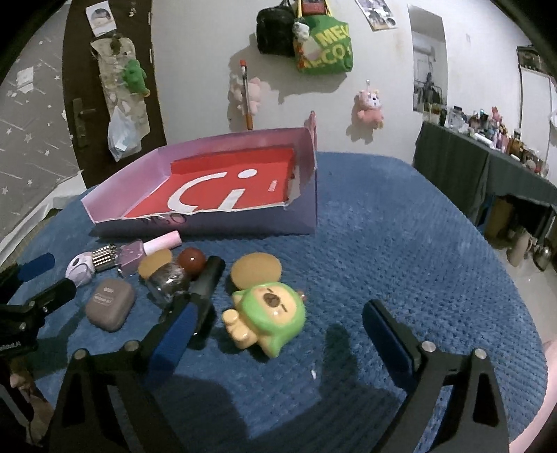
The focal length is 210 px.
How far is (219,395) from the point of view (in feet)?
0.320

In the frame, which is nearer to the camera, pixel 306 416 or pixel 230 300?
pixel 306 416

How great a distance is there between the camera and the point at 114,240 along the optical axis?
0.233m

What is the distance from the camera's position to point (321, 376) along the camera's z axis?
0.104m

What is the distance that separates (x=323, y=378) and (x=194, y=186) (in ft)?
1.088

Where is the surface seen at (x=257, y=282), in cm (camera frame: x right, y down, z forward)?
(-1.5, 2.9, 14.7)

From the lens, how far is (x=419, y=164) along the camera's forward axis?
117.4cm

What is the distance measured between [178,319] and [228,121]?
1440 mm

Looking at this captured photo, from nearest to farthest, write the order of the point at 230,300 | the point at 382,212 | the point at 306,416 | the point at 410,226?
the point at 306,416 < the point at 230,300 < the point at 410,226 < the point at 382,212

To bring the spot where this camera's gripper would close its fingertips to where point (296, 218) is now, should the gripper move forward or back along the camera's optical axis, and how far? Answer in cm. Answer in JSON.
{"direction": "forward", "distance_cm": 6.4}

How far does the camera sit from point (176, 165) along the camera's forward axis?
38.3 cm

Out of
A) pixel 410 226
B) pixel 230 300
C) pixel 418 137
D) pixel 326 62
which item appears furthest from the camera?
pixel 418 137

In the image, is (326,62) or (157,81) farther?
(157,81)

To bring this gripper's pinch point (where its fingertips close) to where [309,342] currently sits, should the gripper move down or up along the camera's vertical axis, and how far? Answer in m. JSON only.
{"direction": "down", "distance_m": 0.027}

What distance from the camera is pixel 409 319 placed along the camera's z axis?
0.406 feet

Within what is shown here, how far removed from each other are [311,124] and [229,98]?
1.836 ft

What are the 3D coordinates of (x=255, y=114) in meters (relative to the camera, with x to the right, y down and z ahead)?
(-0.153, -0.812, 1.185)

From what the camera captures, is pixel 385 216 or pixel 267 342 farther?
pixel 385 216

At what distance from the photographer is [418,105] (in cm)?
98.3

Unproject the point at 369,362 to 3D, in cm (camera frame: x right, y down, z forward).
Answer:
(5.5, 7.3, 10.6)

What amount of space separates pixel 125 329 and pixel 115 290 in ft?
0.114

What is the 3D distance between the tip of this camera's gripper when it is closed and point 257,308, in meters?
0.024

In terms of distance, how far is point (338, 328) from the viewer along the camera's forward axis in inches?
5.07

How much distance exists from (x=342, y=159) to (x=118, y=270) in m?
0.412

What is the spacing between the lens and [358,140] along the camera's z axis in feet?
4.027

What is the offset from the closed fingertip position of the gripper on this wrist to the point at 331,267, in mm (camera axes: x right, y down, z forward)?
(42, -15, 43)

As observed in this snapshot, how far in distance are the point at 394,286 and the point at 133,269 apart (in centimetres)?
24.0
